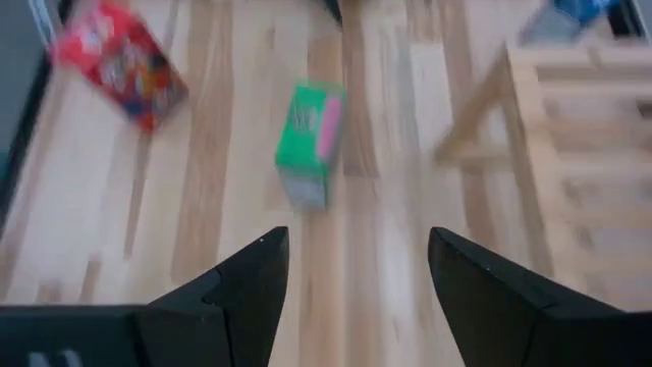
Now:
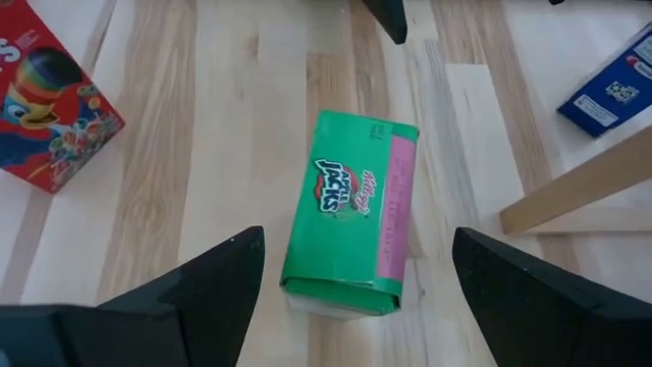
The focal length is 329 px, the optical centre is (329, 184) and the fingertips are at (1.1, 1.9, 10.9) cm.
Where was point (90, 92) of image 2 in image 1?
[171, 70]
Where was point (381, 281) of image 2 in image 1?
[318, 157]
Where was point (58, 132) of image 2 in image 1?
[156, 94]
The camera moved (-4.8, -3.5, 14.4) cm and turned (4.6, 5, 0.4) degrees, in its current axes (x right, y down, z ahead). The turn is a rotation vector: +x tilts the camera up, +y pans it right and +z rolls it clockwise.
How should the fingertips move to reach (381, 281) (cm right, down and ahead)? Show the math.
Match in image 1: (318, 157)
Lens distortion: small
Without the rotation = (318, 157) rotated by (-4.6, -5, -0.4) degrees = (289, 184)
Parallax in y = 184 - 281 = -97 px
Pixels from centre = 184 - 184 = 0 px
Depth = (focal length × move down - pixels from centre × move ahead) / parallax = (329 × (-3.5) - 0 × 14.4) / (-97) = (-1151.5 - 0) / (-97) = -1151.5 / (-97) = 11.9 cm
Right of the camera = (x - centre x) × depth / focal length = (381 - 329) × 11.9 / 329 = 1.9 cm
Down from the camera = (y - centre y) × depth / focal length = (281 - 184) × 11.9 / 329 = 3.5 cm
Offset = (right, down, depth) - fingertips = (1.9, 3.5, 11.9) - (1.1, 1.9, 10.9) = (0.8, 1.6, 1.0) cm
Is that point where the fingertips would close? no
